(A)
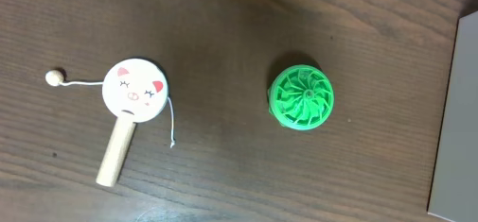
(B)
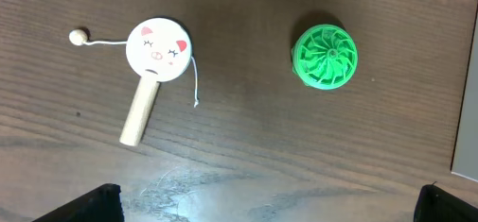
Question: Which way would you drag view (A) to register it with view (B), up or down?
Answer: up

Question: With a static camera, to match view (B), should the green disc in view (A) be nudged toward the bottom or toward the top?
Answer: toward the top

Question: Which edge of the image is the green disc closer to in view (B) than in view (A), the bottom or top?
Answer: top

